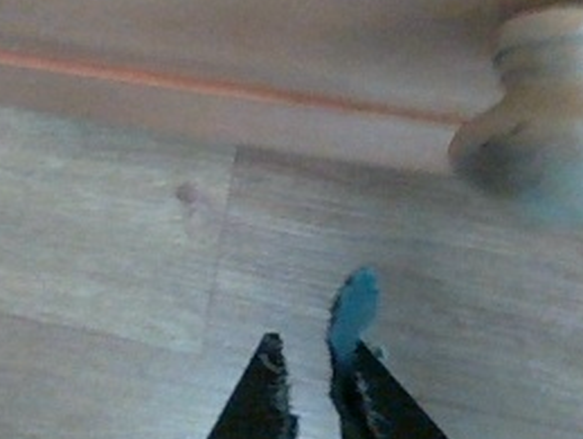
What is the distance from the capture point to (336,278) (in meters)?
0.43

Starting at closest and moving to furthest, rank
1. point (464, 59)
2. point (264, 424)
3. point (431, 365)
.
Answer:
point (264, 424)
point (464, 59)
point (431, 365)

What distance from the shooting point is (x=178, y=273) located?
17.16 inches

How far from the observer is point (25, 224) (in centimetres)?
44.6

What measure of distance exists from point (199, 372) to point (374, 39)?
339 millimetres

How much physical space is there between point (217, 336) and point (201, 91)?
30.1cm

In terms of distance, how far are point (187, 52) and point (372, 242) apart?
0.32m

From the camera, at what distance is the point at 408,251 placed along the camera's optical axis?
1.414 feet

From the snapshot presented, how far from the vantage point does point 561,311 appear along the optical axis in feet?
1.38

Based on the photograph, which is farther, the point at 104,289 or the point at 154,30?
the point at 104,289

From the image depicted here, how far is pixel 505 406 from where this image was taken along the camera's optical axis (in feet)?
1.35

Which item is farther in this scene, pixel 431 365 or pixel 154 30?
pixel 431 365

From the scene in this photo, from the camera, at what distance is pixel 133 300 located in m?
0.43

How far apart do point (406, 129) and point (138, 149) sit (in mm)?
326

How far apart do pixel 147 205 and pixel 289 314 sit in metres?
0.09

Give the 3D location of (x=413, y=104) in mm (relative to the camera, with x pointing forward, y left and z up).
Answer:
(127, -17, 16)

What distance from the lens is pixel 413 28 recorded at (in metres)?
0.10

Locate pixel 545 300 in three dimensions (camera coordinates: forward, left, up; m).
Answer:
(0.422, -0.115, -0.036)

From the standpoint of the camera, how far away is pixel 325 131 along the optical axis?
0.15 m

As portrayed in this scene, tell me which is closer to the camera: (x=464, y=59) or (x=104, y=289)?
(x=464, y=59)

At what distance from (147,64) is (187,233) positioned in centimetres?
31.4

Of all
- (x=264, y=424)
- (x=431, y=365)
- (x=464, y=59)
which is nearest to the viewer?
(x=264, y=424)

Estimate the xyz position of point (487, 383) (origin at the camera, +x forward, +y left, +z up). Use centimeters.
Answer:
(41.6, -8.7, -7.3)
